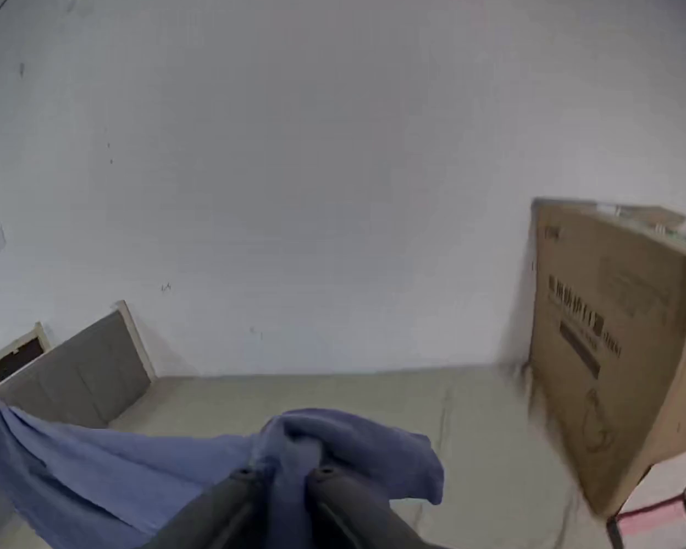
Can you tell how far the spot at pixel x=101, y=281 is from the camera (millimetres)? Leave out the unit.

1099

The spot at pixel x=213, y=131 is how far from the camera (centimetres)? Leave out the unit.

87.5

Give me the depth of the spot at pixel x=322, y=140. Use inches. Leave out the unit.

33.6

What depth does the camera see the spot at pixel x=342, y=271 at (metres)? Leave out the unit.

0.956

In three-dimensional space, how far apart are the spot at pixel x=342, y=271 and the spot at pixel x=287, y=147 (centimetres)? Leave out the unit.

40.3

